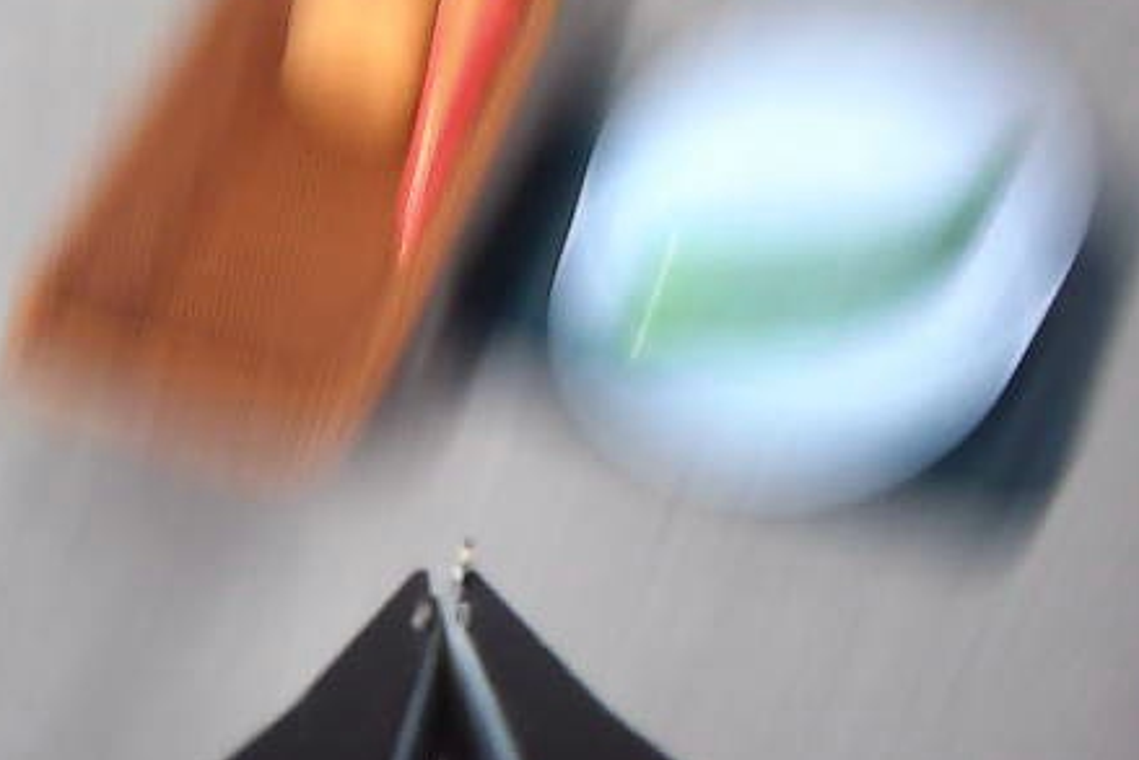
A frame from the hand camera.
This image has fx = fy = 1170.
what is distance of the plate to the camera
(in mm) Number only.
482
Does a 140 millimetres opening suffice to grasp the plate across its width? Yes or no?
no
